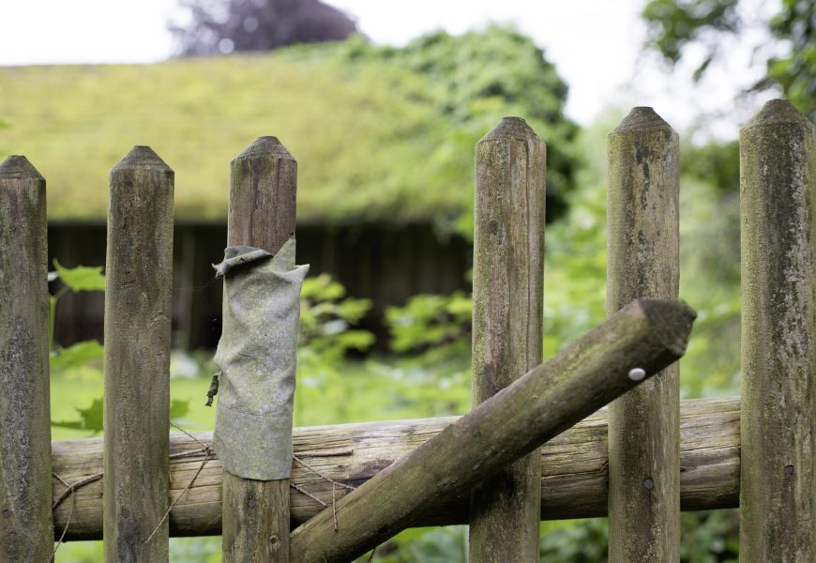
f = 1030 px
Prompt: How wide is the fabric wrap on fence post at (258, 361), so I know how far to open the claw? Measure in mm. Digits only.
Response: 81

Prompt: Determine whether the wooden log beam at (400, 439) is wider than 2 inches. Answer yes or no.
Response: yes

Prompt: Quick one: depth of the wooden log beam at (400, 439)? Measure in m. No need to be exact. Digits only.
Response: 1.06

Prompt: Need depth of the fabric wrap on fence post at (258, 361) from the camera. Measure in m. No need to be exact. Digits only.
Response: 1.03

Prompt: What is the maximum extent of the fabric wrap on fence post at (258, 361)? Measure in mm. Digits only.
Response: 229

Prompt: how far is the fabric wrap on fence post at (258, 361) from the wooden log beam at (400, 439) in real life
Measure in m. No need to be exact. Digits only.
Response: 0.17

